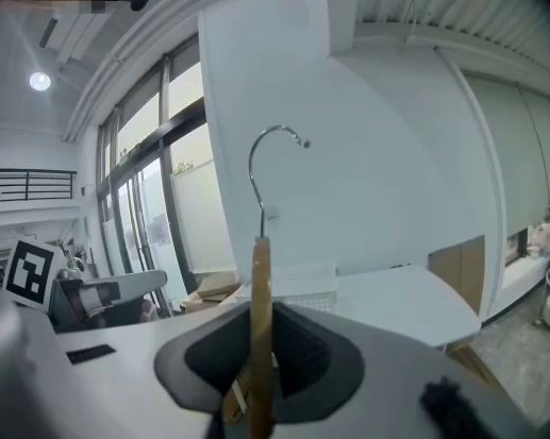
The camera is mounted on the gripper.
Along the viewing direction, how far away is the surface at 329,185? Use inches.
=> It's roughly 41.6 in from the lens.
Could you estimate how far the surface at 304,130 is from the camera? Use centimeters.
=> About 107.8 cm from the camera.
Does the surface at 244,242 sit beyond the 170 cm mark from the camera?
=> No.
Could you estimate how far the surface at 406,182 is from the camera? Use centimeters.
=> The camera is 91.6 cm from the surface at 406,182.
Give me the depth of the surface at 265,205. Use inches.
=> Estimated at 46.6 in.
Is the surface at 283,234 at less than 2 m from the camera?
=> Yes.
